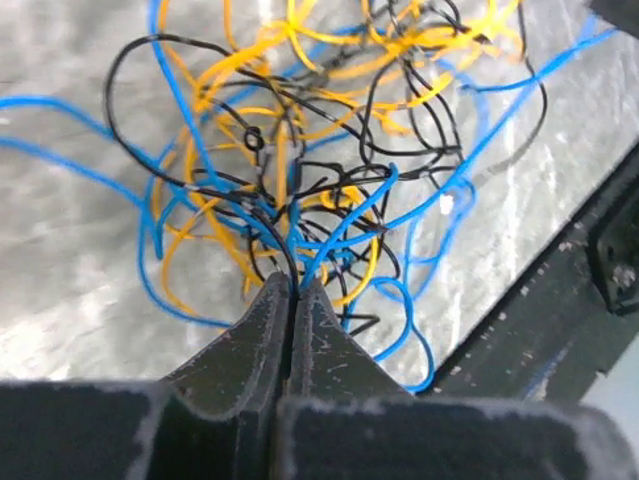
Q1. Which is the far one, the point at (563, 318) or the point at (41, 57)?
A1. The point at (563, 318)

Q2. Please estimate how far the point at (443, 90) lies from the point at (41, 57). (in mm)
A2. 161 mm

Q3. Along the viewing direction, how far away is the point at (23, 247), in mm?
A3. 166 mm

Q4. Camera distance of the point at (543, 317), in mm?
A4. 331 mm

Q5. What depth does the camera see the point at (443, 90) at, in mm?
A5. 247 mm

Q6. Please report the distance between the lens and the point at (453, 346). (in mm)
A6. 292 mm

